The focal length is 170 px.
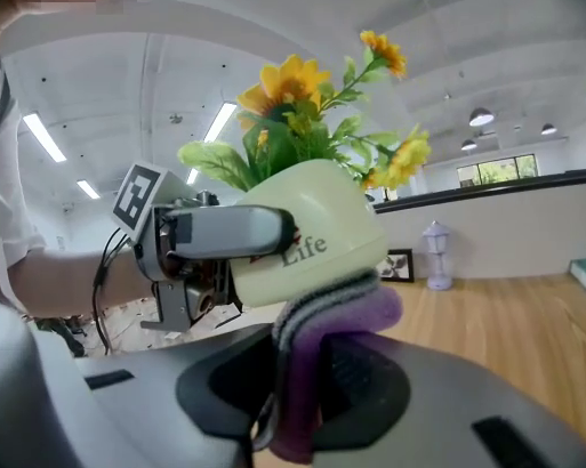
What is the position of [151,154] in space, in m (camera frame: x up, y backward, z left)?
(1.879, -3.172, 3.328)

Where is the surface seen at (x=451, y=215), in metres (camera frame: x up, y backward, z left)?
(0.055, -0.380, -0.447)

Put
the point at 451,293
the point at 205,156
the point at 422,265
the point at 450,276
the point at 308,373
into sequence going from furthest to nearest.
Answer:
the point at 422,265 > the point at 450,276 > the point at 451,293 > the point at 205,156 > the point at 308,373

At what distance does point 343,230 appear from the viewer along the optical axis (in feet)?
0.275

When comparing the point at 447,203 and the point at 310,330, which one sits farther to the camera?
the point at 447,203

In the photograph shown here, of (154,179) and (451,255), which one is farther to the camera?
(451,255)

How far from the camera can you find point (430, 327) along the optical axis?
276mm

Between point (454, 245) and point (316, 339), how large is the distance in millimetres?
547

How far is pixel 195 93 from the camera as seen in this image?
214.6cm

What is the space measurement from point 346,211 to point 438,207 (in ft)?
1.661

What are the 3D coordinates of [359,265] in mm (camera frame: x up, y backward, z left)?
(-16, -82, -33)

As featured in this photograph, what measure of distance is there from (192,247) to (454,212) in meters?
0.587

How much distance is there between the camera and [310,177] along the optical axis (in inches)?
3.62

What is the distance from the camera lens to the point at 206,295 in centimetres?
13.9

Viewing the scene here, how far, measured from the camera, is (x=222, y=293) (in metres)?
0.164

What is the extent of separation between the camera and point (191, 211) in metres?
0.097

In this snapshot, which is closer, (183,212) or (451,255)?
(183,212)

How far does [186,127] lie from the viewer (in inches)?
113.02

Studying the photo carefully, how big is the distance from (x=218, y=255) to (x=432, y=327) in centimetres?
42.0

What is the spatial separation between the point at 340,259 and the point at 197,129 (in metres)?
4.256

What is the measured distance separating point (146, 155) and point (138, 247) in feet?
15.887

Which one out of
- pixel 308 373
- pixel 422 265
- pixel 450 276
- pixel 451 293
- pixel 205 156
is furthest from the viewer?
pixel 422 265

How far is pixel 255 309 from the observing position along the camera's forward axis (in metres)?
0.572
